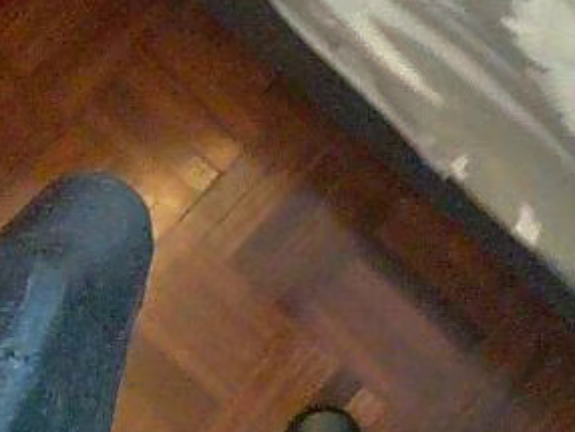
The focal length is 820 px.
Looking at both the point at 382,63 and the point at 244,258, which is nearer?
the point at 382,63

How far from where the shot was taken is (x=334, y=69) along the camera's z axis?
1.585 ft

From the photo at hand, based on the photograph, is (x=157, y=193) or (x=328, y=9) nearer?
(x=328, y=9)

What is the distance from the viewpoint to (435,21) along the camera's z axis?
0.349 metres

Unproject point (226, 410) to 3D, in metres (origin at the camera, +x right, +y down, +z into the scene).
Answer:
(-0.048, 0.152, 0.639)

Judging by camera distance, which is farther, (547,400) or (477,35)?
(547,400)

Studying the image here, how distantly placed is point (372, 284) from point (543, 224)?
0.248 metres

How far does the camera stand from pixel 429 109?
41.6 centimetres

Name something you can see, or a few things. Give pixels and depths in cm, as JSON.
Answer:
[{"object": "wooden floor", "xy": [258, 268], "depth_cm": 65.4}]

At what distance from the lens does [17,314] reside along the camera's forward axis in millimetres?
67

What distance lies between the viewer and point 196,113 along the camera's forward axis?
26.31 inches

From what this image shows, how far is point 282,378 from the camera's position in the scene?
643 millimetres

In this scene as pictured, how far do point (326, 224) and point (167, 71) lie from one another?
18.2 centimetres

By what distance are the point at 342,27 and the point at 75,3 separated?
344mm

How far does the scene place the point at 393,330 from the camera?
648 millimetres

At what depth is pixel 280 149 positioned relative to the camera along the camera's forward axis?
26.17 inches

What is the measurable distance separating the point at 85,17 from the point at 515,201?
1.365 feet

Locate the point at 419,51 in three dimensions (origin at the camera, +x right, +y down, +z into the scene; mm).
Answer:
(62, -77, 378)
